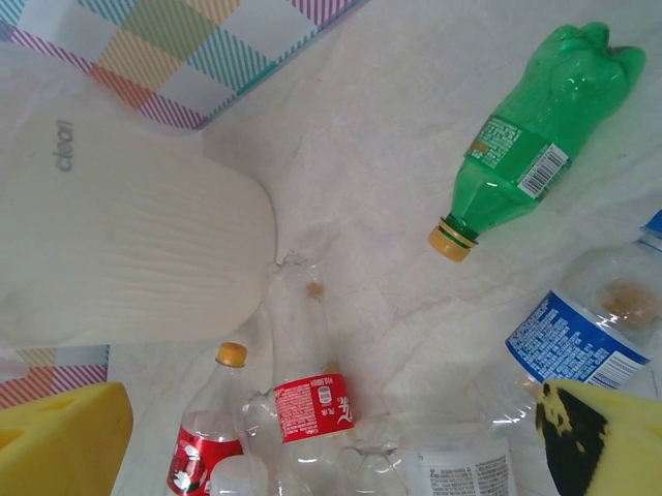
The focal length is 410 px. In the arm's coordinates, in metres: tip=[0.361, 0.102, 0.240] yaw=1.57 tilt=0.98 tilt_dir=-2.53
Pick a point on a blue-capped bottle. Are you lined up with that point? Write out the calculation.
Blue-capped bottle: pixel (590, 333)
Where the gripper would land if it went straight down: (567, 378)
Error right in the image ≈ 0.027 m
Error up in the image ≈ 0.024 m
Image right, in the arm's axes = (cos(yaw), sin(yaw)) = (cos(1.57), sin(1.57)) = (0.001, 1.000)
Image up, in the arm's axes = (-sin(yaw), cos(yaw)) = (-1.000, 0.001)
Move = error right · image right + error up · image up = 0.027 · (0.001, 1.000) + 0.024 · (-1.000, 0.001) = (-0.024, 0.027) m
Target = tip + move = (0.361, 0.102) + (-0.024, 0.027) = (0.337, 0.129) m
Length of the move = √((-0.024)² + 0.027²) = 0.036 m
Lined up (within 0.02 m)? 0.036 ≥ 0.02, so no
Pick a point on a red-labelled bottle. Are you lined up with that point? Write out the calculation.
Red-labelled bottle: pixel (208, 439)
Where the gripper would land if it went straight down: (567, 378)
Error right in the image ≈ -0.325 m
Error up in the image ≈ -0.058 m
Image right, in the arm's axes = (cos(yaw), sin(yaw)) = (cos(1.57), sin(1.57)) = (0.001, 1.000)
Image up, in the arm's axes = (-sin(yaw), cos(yaw)) = (-1.000, 0.001)
Move = error right · image right + error up · image up = -0.325 · (0.001, 1.000) + (-0.058) · (-1.000, 0.001) = (0.058, -0.325) m
Target = tip + move = (0.361, 0.102) + (0.058, -0.325) = (0.419, -0.223) m
Length of the move = √(0.058² + (-0.325)²) = 0.330 m
Lined up (within 0.02 m)? 0.330 ≥ 0.02, so no
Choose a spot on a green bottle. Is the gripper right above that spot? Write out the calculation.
Green bottle: pixel (577, 80)
Where the gripper would land if it went straight down: (567, 378)
Error right in the image ≈ 0.045 m
Error up in the image ≈ 0.167 m
Image right, in the arm's axes = (cos(yaw), sin(yaw)) = (cos(1.57), sin(1.57)) = (0.001, 1.000)
Image up, in the arm's axes = (-sin(yaw), cos(yaw)) = (-1.000, 0.001)
Move = error right · image right + error up · image up = 0.045 · (0.001, 1.000) + 0.167 · (-1.000, 0.001) = (-0.167, 0.045) m
Target = tip + move = (0.361, 0.102) + (-0.167, 0.045) = (0.194, 0.147) m
Length of the move = √((-0.167)² + 0.045²) = 0.173 m
Lined up (within 0.02 m)? 0.173 ≥ 0.02, so no
